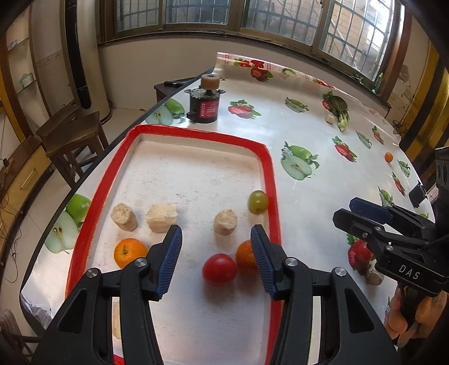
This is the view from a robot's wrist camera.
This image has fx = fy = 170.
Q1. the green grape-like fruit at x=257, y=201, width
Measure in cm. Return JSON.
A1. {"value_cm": 2.6}

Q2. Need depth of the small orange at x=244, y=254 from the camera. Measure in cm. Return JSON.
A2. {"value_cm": 15.4}

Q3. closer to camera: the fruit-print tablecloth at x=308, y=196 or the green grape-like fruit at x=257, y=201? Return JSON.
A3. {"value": "green grape-like fruit"}

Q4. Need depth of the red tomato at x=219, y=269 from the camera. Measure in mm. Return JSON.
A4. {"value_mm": 143}

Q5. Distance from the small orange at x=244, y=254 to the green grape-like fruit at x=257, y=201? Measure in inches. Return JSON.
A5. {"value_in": 2.7}

